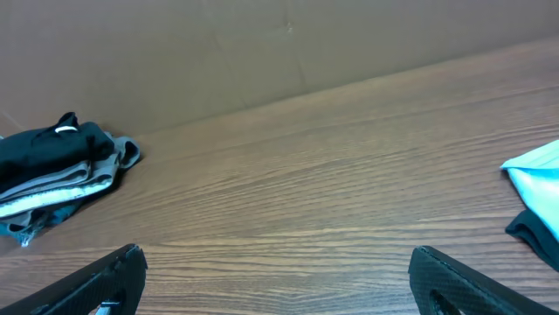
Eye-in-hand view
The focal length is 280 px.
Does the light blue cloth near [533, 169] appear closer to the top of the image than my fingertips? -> yep
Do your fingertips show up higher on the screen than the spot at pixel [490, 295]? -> yep
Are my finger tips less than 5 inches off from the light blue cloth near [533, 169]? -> nope
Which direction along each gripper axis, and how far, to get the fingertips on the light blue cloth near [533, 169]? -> 9.6 inches right / 2.0 inches down / 6.7 inches forward
